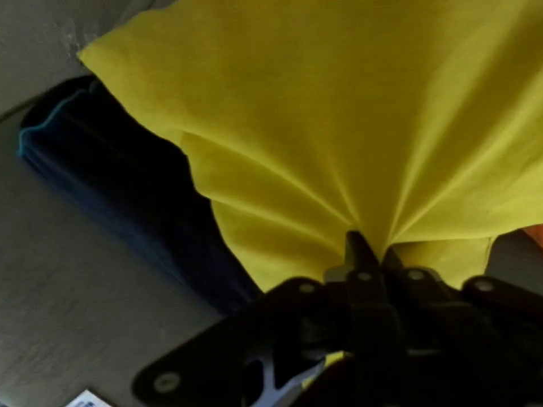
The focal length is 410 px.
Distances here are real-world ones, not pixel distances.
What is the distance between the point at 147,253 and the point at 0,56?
2.821 feet

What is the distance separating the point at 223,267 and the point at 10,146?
0.34 metres

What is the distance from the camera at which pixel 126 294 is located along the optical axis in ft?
2.03

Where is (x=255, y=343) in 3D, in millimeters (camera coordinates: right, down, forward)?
(-4, 33, 98)

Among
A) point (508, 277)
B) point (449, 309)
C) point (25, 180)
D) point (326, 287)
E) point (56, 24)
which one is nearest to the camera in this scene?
point (449, 309)

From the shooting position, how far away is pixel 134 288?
0.62 meters

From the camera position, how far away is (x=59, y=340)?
58.4 cm

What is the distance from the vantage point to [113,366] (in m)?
0.60

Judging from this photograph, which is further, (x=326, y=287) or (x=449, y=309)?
(x=326, y=287)

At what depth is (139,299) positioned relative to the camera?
62.5 cm

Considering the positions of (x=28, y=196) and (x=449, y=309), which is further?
(x=28, y=196)

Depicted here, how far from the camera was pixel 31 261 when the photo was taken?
57.9 cm

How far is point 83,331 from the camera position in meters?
0.59

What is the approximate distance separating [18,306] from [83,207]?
15.1cm

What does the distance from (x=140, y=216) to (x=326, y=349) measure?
507mm

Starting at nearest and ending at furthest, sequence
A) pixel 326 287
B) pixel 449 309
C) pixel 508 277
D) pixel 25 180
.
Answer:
pixel 449 309 → pixel 326 287 → pixel 508 277 → pixel 25 180

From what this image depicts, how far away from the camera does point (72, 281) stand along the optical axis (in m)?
0.59

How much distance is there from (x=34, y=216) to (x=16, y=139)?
11.6 centimetres

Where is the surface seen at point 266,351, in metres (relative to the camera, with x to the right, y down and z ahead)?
(-0.001, 0.036, 0.101)

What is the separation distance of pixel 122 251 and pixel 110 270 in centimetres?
3.2

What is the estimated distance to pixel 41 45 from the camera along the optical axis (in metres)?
1.09

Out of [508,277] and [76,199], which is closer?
[508,277]

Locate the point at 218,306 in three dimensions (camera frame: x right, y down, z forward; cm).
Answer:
(-8.4, 16.3, 66.1)
